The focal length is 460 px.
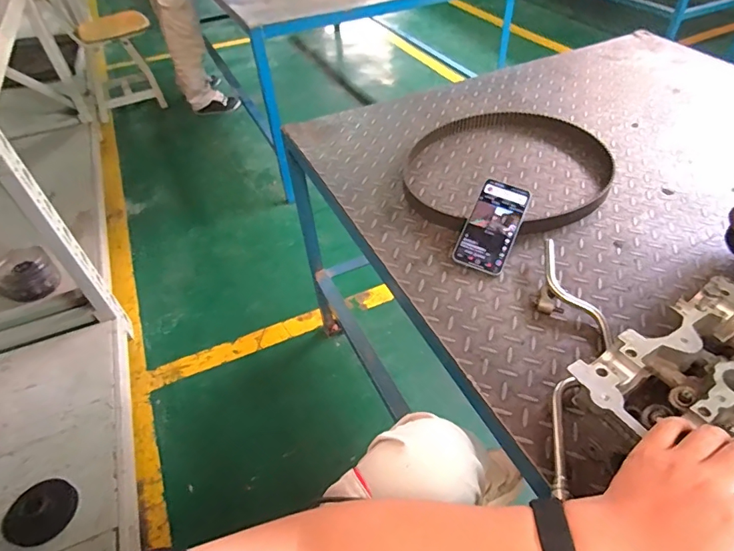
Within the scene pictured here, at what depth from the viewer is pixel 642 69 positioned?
1.043 metres

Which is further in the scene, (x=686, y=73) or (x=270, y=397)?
(x=270, y=397)

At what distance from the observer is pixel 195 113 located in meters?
2.360

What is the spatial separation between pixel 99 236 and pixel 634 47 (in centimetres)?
170.7

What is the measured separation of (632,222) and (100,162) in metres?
2.096

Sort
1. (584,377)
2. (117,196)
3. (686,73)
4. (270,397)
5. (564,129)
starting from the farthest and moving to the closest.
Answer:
(117,196)
(270,397)
(686,73)
(564,129)
(584,377)

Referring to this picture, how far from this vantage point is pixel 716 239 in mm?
679

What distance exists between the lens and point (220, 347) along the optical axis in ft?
4.586

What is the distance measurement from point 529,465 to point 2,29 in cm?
179.8

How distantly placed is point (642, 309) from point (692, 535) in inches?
15.08

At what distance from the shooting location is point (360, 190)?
0.818 meters

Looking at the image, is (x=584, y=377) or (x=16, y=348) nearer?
(x=584, y=377)

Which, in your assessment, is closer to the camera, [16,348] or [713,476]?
[713,476]

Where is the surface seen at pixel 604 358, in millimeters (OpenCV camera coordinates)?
(229, 81, 432)

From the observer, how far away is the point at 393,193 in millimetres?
806

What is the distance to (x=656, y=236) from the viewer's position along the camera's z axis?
27.52 inches

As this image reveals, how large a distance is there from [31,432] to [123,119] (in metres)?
1.755

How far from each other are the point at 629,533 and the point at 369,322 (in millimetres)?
1147

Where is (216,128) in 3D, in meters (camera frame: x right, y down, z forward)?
(-0.730, -0.712, 2.302)

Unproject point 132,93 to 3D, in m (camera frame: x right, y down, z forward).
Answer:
(-1.198, -0.926, 2.442)

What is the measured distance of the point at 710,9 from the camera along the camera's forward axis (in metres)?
1.994

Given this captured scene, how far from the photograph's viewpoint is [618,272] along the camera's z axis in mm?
657

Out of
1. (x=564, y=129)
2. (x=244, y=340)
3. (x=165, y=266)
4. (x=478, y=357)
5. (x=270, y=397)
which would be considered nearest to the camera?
(x=478, y=357)
